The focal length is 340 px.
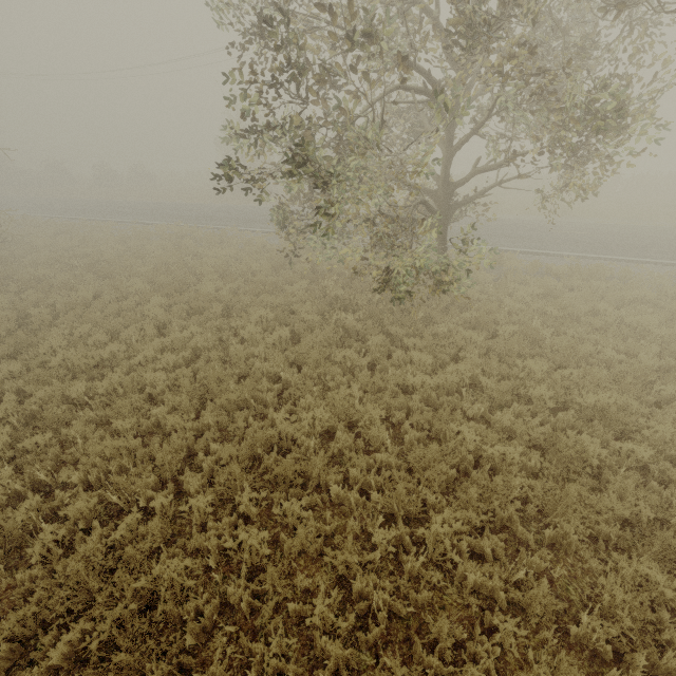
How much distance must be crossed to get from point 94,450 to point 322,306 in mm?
6623

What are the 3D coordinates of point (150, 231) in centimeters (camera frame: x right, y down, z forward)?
(-1076, -609, 1939)

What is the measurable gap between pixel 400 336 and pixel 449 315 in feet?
6.30

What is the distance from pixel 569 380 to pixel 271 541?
266 inches

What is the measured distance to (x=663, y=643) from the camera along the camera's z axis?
3598 mm

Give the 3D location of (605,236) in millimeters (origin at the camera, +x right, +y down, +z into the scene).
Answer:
(13059, -4971, 16484)

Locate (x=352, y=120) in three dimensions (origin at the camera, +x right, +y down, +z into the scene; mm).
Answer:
(268, -4081, 6355)

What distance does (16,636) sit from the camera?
387 cm

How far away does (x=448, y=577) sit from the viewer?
4297mm

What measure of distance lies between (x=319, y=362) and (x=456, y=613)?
522cm

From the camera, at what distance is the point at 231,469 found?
5.02m

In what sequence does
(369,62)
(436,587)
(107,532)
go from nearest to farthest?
(436,587), (107,532), (369,62)

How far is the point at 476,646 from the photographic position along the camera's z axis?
350 centimetres

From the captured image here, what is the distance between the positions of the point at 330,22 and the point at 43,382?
9.62 m

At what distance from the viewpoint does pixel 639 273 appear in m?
12.6

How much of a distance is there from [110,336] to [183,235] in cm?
1114

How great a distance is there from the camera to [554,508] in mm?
4801

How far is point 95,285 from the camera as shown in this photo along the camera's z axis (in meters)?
12.1

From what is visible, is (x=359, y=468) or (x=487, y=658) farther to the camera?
(x=359, y=468)

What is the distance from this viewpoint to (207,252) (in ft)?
52.2

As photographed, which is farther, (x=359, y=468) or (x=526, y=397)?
(x=526, y=397)

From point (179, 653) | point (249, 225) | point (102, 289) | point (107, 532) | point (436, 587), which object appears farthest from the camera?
point (249, 225)

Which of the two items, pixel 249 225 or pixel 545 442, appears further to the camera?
pixel 249 225
